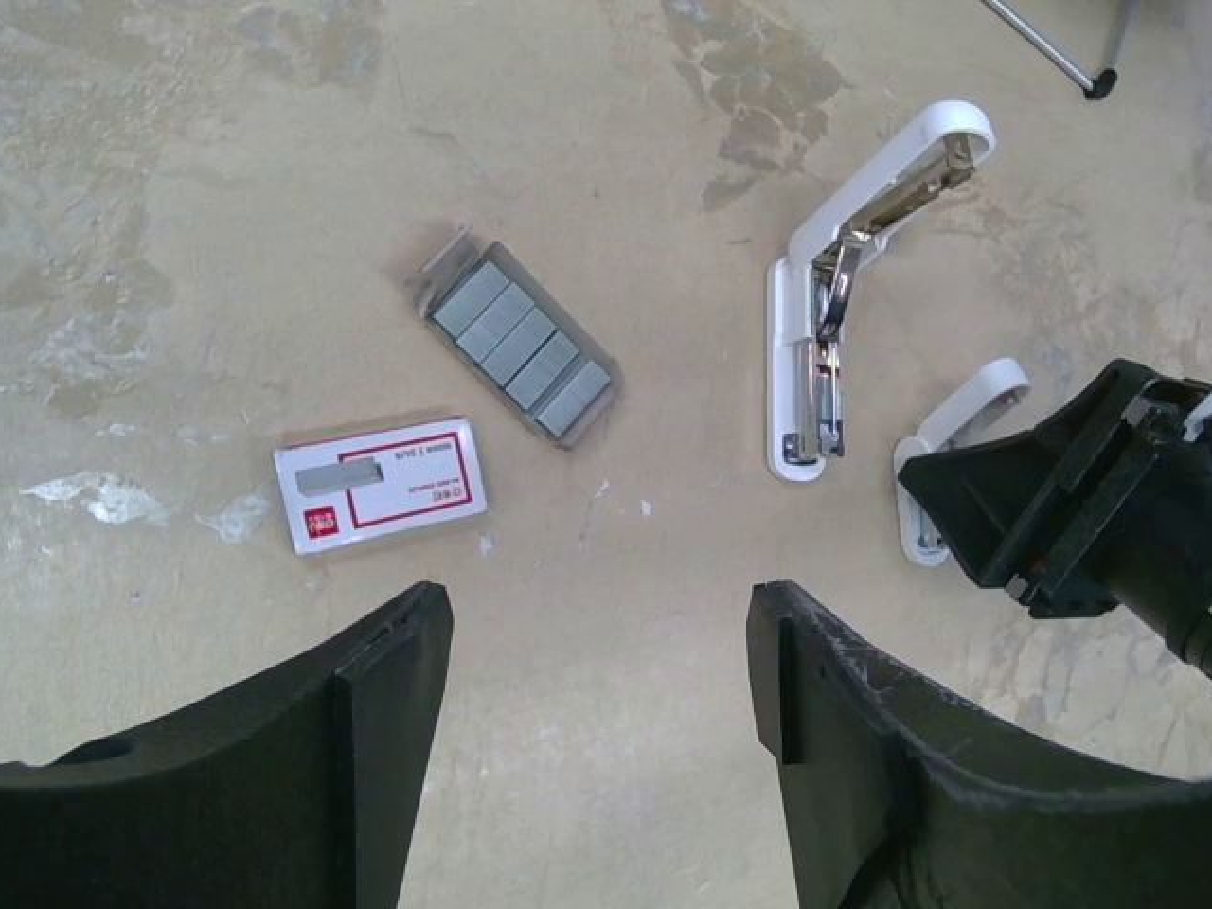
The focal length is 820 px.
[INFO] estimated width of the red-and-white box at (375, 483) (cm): 3.6
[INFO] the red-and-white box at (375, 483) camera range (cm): 28.7
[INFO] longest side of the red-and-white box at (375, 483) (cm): 6.7
